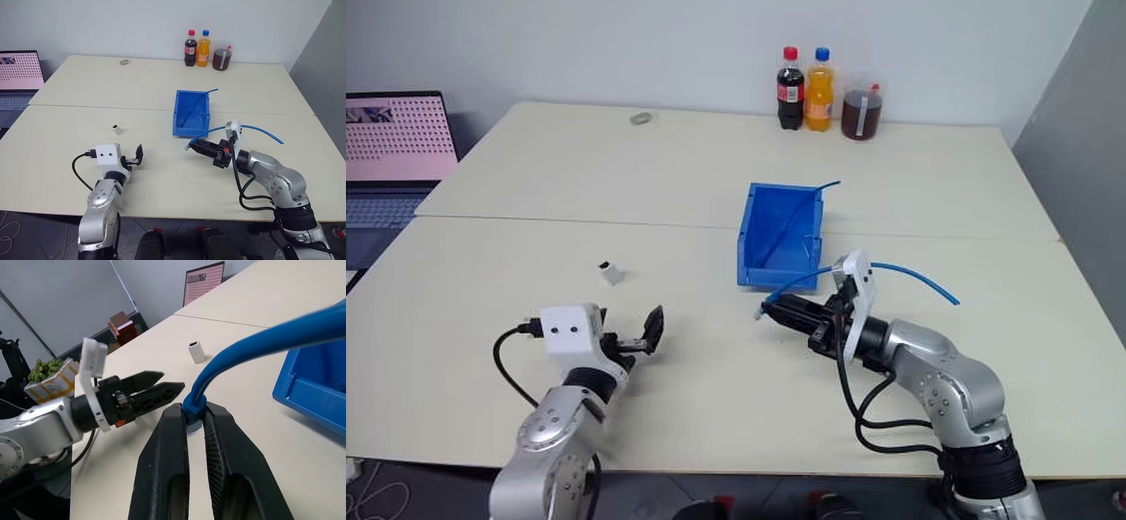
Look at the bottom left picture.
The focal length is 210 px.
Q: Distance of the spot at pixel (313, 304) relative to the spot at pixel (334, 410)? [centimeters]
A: 28.0cm
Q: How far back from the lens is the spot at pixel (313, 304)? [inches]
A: 13.8in
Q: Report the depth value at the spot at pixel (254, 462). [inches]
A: 2.4in
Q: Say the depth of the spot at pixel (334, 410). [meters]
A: 0.152m
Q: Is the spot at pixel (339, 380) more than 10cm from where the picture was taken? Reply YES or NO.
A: YES
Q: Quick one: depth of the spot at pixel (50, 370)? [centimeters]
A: 160.0cm
